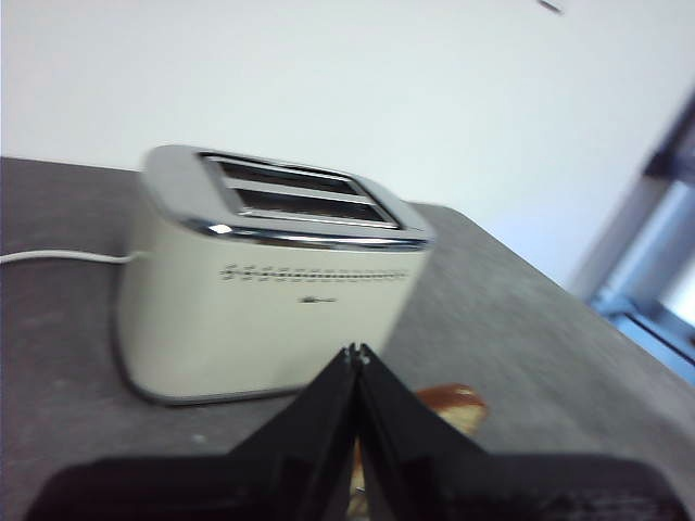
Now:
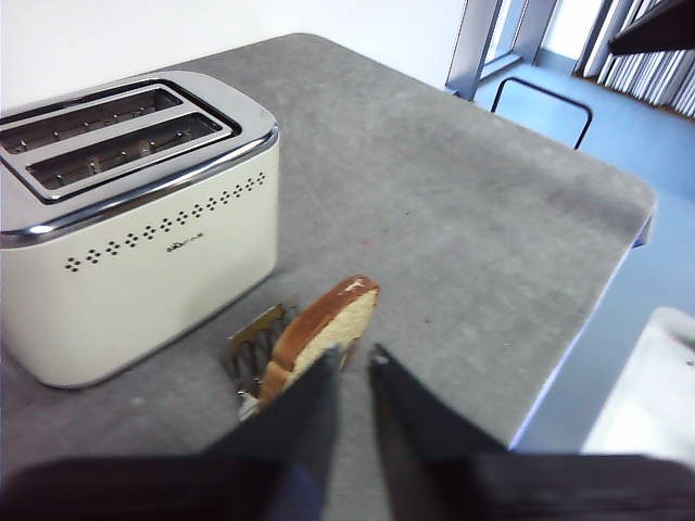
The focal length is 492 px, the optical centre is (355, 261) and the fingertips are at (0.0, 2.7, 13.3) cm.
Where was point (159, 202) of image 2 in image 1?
[318, 252]
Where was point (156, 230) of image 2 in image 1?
[303, 276]
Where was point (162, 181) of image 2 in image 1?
[327, 236]
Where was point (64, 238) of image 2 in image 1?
[234, 245]
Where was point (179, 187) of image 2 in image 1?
[338, 247]
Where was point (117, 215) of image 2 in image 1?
[282, 246]
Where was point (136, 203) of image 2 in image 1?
[300, 244]
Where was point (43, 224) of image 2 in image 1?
[228, 225]
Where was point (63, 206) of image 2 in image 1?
[247, 221]
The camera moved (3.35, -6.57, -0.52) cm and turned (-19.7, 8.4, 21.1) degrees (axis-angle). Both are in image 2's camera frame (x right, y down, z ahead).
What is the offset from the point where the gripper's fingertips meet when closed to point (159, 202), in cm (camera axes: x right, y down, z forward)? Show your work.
In image 1: (318, 252)
Lens distortion: small
Without the rotation = (318, 252) rotated by (19.7, -8.4, -21.1) degrees = (207, 106)
Shift in y = 106 - 202 = -96 px
Pixels from centre = 106 - 261 = -155 px
Depth = (focal length * move down - pixels from centre * move ahead) / shift = (492 * (-6.57) - (-155) * (-0.52)) / (-96) = (-3232.44 - 80.6) / (-96) = -3313.04 / (-96) = 34.5 cm
Right of the camera = (x - centre x) * depth / focal length = (159 - 355) * 34.5 / 492 = -13.7 cm
Down from the camera = (y - centre y) * depth / focal length = (202 - 261) * 34.5 / 492 = -4.1 cm
Offset = (right, down, depth) - fingertips = (-13.7, -4.1, 34.5) - (0.0, 2.7, 13.3) = (-13.7, -6.8, 21.2) cm
Between the fingers? no
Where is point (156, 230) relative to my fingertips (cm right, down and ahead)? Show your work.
In image 1: (303, 276)
Lens distortion: small
Without the rotation = (303, 276) rotated by (19.7, -8.4, -21.1) degrees = (203, 137)
Shift in y = 137 - 230 = -93 px
Pixels from centre = 137 - 261 = -124 px
Depth = (focal length * move down - pixels from centre * move ahead) / shift = (492 * (-6.57) - (-124) * (-0.52)) / (-93) = (-3232.44 - 64.48) / (-93) = -3296.92 / (-93) = 35.5 cm
Right of the camera = (x - centre x) * depth / focal length = (156 - 355) * 35.5 / 492 = -14.4 cm
Down from the camera = (y - centre y) * depth / focal length = (230 - 261) * 35.5 / 492 = -2.2 cm
Offset = (right, down, depth) - fingertips = (-14.4, -2.2, 35.5) - (0.0, 2.7, 13.3) = (-14.4, -4.9, 22.2) cm
Between the fingers? no
